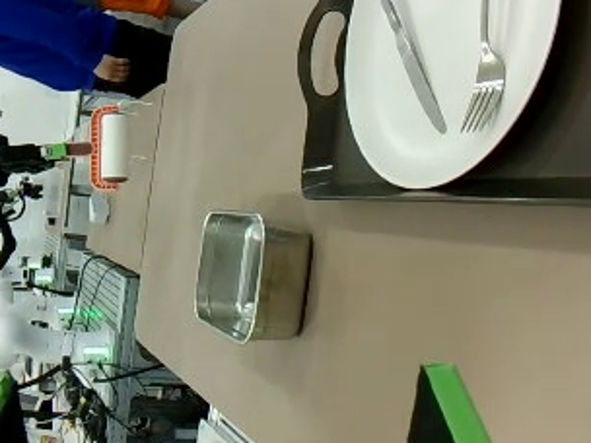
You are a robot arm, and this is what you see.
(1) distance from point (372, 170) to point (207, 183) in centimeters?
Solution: About 44.9 cm.
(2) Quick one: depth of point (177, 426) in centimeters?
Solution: About 250.9 cm.
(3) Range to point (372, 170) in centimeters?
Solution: About 59.1 cm.
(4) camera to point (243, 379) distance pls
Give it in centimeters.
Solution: About 78.7 cm.
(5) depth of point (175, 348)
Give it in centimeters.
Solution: About 102.5 cm.
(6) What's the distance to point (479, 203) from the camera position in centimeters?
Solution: About 46.5 cm.
